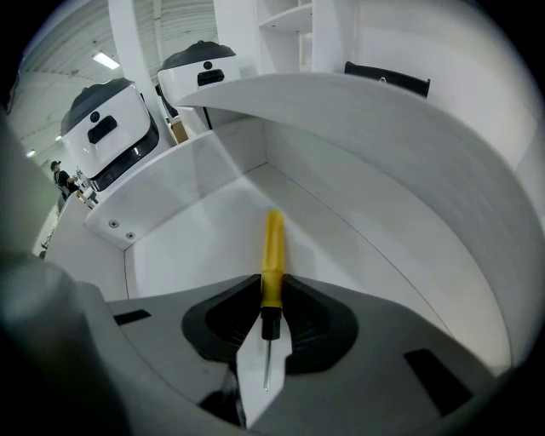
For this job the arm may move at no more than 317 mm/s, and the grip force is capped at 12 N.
Is the screwdriver located at (272, 252) further away from the camera than the spot located at (171, 214)? Answer yes or no.
no
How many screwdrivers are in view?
Just one
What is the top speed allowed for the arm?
317 mm/s
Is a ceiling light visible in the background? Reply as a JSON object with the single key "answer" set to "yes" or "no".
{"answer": "yes"}
pixel (283, 282) vs pixel (180, 223), which is further away
Pixel (180, 223), it's more distant.
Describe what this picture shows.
A gripper holds a yellow-handled screwdriver in front of a white curved-sided surface, with white and black machines in the background.
